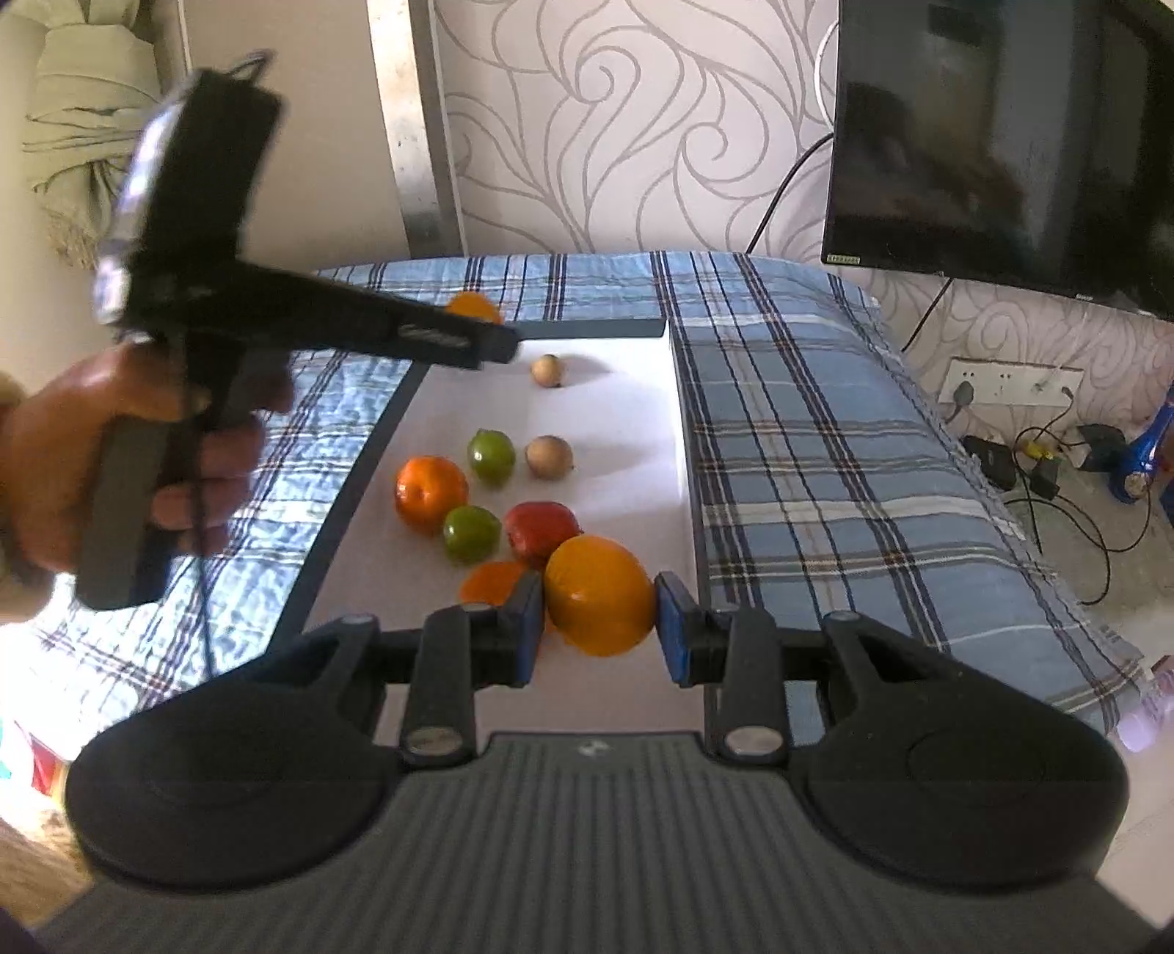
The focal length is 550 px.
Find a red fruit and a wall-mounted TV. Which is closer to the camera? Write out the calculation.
Red fruit: at (540, 528), depth ≈ 24.2 cm
Wall-mounted TV: at (1004, 144), depth ≈ 43.6 cm
Compare the depths: 24.2 < 43.6
Answer: red fruit
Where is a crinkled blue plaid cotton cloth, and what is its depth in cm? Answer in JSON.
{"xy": [841, 494], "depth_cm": 28.9}
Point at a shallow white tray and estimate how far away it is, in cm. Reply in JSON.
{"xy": [617, 409], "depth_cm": 35.6}
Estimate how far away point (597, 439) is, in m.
0.333
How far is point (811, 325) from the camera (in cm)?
42.9
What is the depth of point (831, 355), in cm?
39.7
